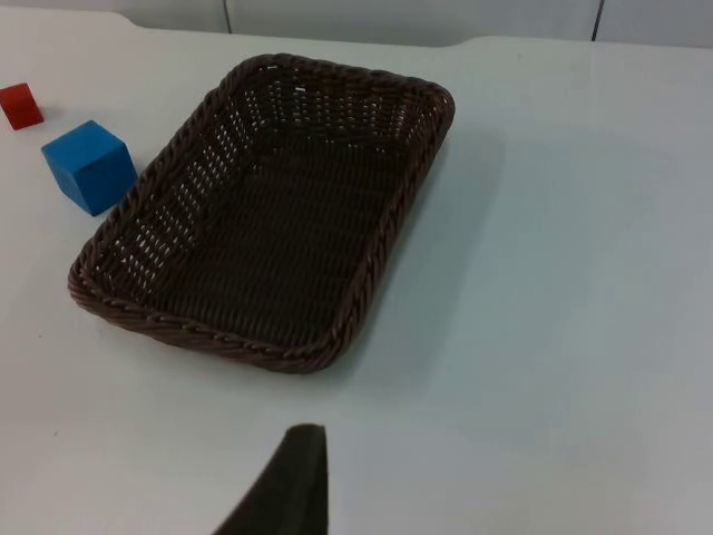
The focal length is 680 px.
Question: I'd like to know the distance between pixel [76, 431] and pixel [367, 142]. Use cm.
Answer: 32.7 centimeters

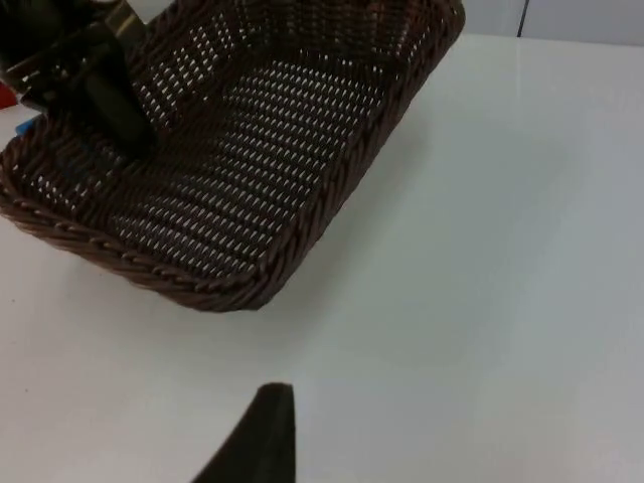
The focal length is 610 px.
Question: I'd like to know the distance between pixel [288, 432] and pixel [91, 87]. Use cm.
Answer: 33.0 centimeters

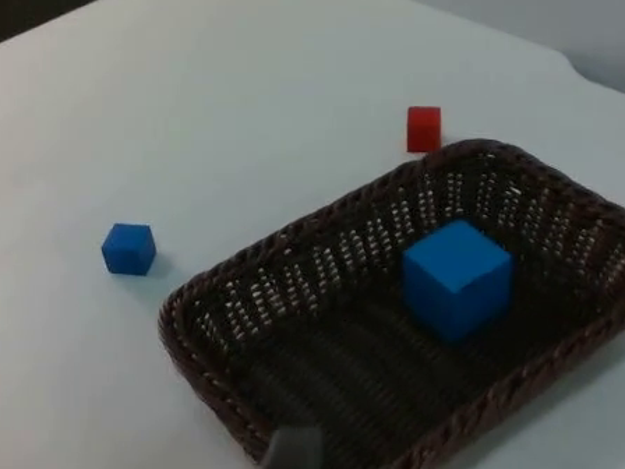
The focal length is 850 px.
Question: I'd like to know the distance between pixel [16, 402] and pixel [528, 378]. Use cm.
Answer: 32.3 centimeters

